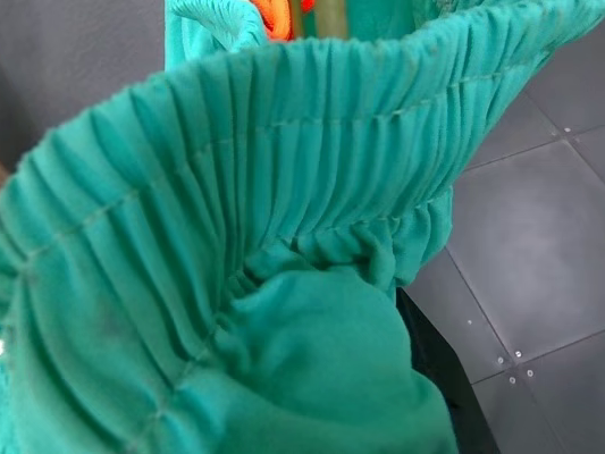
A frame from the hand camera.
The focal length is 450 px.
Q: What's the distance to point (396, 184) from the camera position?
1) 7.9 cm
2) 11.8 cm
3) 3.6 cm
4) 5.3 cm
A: 1)
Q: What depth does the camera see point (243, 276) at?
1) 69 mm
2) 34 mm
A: 1)
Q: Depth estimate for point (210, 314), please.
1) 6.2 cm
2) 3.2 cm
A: 1)
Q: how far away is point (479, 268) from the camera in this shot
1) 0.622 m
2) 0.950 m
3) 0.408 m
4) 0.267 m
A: 2)
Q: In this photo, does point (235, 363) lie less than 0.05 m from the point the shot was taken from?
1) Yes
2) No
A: 2)
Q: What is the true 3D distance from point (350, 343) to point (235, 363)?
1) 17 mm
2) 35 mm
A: 1)
